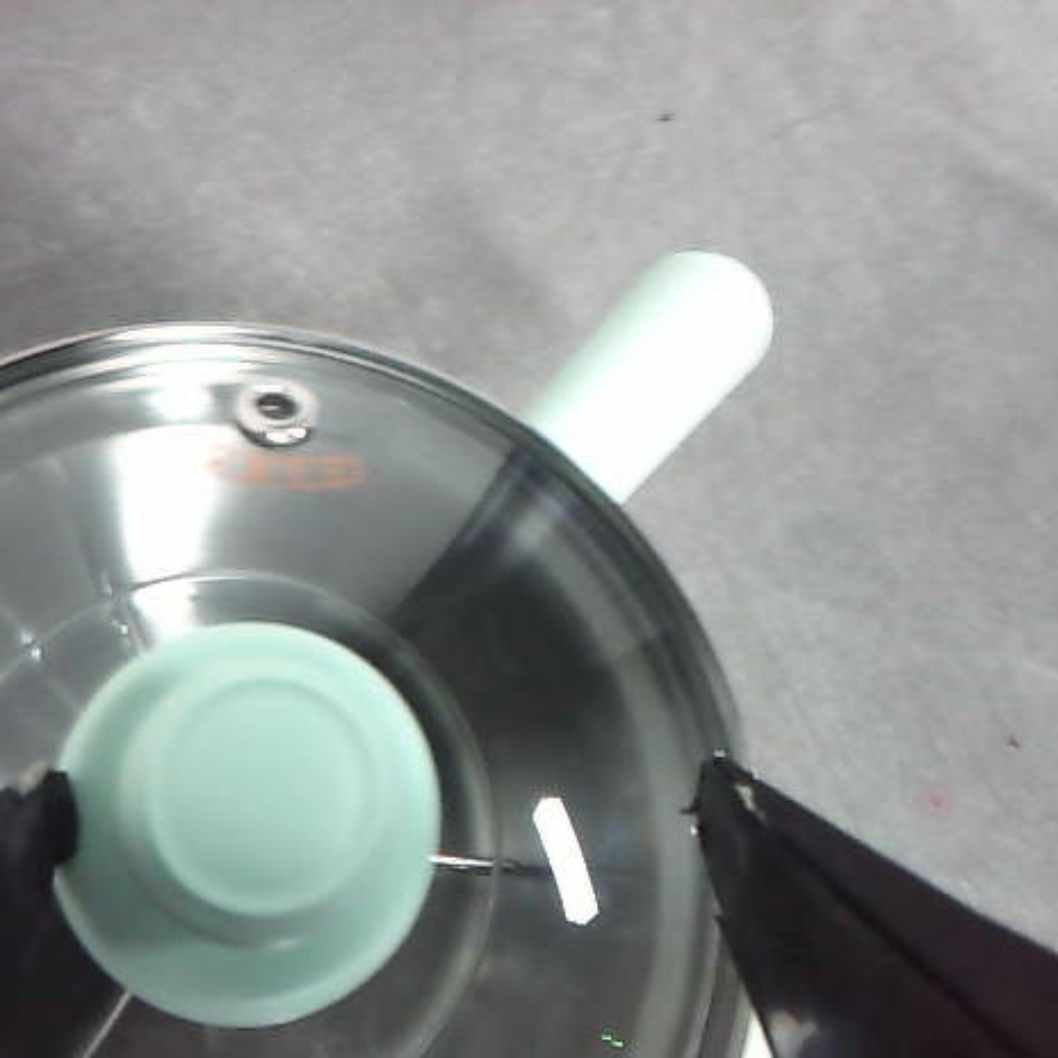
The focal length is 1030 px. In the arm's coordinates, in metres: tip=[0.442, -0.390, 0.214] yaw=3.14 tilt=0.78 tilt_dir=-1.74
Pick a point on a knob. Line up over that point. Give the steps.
Knob: at (247, 819)
Going straight down, the gripper lands at: (390, 797)
Offset right in the picture ~ -0.017 m
Offset up in the picture ~ -0.004 m
Picture right, in the arm's axes = (cos(yaw), sin(yaw)) = (cos(3.14), sin(3.14)) = (-1.000, 0.002)
Picture up, in the arm's axes = (-sin(yaw), cos(yaw)) = (-0.002, -1.000)
Move = offset right * picture right + offset up * picture up = -0.017 * (-1.000, 0.002) + (-0.004) * (-0.002, -1.000) = (0.017, 0.004) m
Target = tip + move = (0.442, -0.390) + (0.017, 0.004) = (0.459, -0.386) m
Distance to move = sqrt(0.017**2 + 0.004**2) = 0.017 m
Lined up already (within 0.02 m)? 0.017 < 0.02, so yes
